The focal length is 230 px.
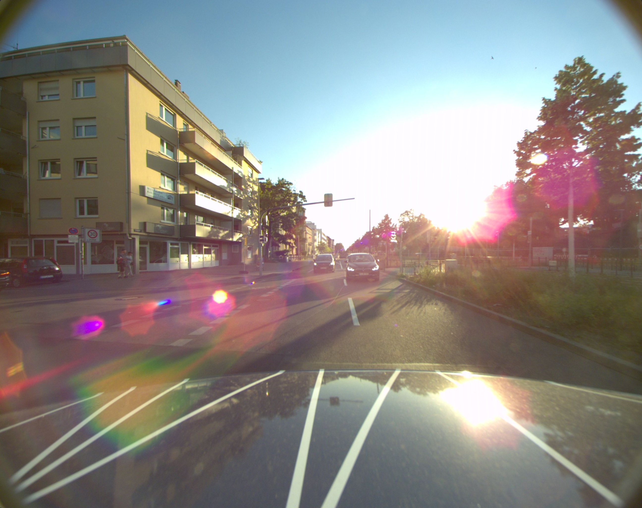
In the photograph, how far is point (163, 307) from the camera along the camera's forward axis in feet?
24.0

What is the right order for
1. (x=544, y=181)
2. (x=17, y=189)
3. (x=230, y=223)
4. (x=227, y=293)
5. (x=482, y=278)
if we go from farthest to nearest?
(x=230, y=223), (x=17, y=189), (x=227, y=293), (x=482, y=278), (x=544, y=181)

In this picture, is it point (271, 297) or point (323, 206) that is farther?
point (323, 206)

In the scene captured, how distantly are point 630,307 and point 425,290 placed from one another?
16.5ft

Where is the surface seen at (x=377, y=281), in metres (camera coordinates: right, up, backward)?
(3.15, -1.44, -12.90)

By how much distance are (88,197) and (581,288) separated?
25.9 metres

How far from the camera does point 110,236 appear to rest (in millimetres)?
15743

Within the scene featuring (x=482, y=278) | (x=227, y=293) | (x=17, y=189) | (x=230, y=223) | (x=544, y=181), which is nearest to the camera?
(x=544, y=181)

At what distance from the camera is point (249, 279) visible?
15.6 meters

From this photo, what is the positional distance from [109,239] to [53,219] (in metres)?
3.59

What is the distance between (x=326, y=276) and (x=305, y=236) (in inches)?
2339

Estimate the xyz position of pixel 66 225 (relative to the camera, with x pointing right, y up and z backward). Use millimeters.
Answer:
(-18065, 2180, -15900)

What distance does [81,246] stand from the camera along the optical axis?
16.1 meters

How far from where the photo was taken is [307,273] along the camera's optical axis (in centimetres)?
2023

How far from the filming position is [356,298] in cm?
838

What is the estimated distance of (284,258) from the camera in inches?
1658

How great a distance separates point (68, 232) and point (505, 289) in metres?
21.4

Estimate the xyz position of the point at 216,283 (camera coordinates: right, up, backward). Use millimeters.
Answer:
(-6404, -1637, -13638)

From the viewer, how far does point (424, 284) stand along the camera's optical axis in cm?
1019

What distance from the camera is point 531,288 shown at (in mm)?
6432

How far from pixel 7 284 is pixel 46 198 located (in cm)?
1082

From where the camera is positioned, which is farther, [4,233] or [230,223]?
[230,223]

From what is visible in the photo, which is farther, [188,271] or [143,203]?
[188,271]
